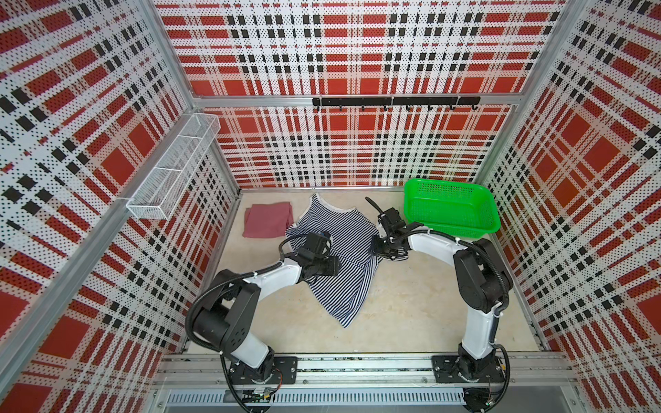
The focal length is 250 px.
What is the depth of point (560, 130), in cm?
77.8
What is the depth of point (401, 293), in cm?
90.5
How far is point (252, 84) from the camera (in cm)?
88.3
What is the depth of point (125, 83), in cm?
65.7
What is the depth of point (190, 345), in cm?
80.5
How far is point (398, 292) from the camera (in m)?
0.908
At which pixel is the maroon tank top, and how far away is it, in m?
(275, 219), 1.091 m
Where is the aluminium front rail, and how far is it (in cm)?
(174, 371), 76.2 cm
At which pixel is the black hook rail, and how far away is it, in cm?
(452, 101), 90.7 cm
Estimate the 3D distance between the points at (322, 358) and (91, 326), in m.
0.577
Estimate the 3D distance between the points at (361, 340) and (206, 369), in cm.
48.1
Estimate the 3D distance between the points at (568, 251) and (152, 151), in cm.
127.3
